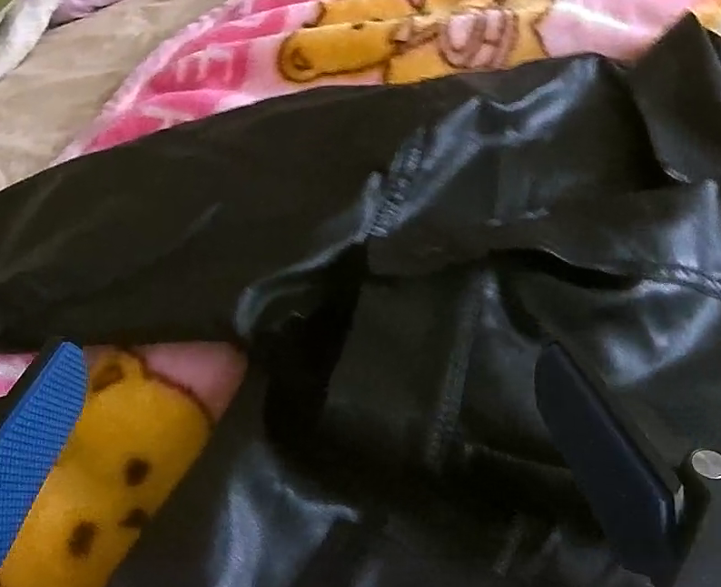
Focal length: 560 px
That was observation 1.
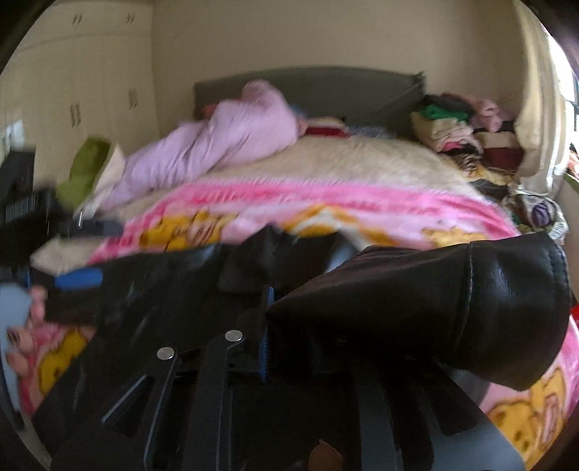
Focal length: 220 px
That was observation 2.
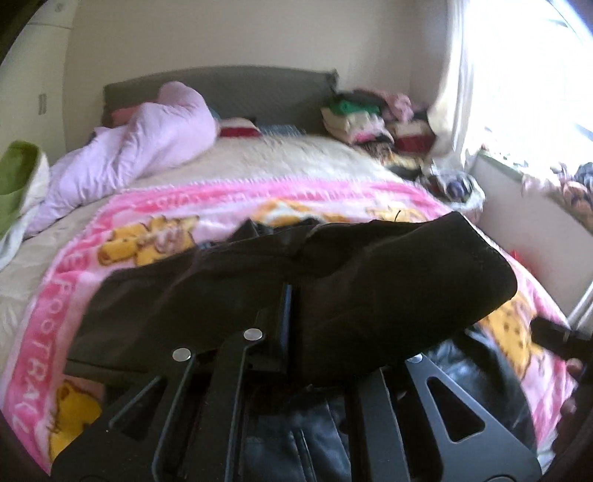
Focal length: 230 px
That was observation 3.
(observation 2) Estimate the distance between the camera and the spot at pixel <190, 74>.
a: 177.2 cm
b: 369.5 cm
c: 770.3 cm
a
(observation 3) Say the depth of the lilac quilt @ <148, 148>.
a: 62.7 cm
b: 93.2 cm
a
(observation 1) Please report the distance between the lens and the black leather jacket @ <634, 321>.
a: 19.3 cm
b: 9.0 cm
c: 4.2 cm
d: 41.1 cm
a
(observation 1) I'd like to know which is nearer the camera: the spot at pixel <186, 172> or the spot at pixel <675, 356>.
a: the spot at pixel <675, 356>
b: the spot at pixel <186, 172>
a
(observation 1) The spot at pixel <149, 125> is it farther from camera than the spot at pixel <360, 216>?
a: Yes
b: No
a
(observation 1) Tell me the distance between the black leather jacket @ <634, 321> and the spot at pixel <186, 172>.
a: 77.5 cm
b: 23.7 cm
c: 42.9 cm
b
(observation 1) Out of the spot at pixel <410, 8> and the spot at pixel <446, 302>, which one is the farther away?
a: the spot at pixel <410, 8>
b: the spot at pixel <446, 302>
a
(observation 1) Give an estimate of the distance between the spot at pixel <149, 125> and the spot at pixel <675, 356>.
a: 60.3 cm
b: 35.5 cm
b
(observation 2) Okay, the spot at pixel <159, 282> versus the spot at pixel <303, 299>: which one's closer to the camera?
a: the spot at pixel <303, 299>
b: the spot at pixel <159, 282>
a
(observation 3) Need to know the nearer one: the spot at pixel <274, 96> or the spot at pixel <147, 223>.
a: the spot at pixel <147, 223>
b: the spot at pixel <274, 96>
a
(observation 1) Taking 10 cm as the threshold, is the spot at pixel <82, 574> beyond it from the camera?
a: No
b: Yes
b
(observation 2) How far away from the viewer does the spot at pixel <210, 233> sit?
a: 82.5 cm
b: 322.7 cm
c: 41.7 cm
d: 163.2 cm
c
